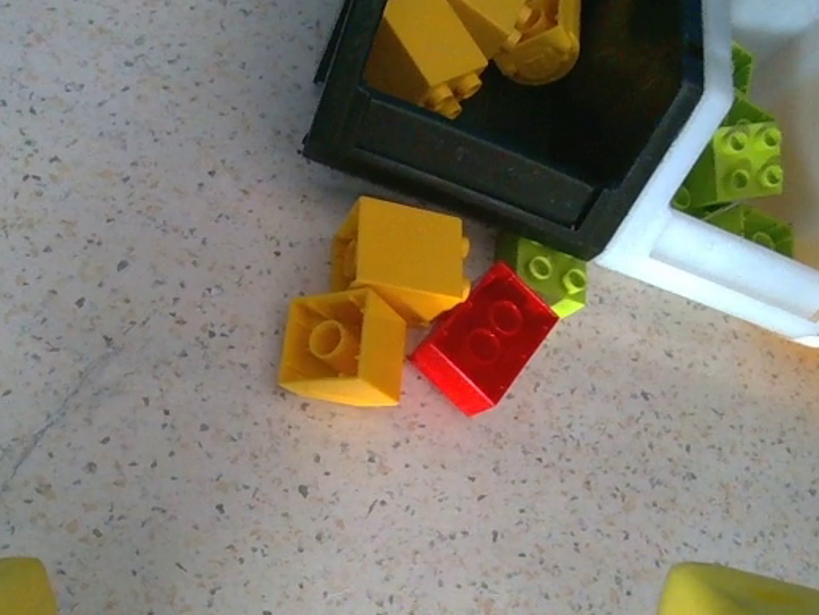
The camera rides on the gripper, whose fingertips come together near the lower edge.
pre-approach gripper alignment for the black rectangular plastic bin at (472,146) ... 40 mm right, 44 mm up
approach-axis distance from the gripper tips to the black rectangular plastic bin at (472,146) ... 159 mm
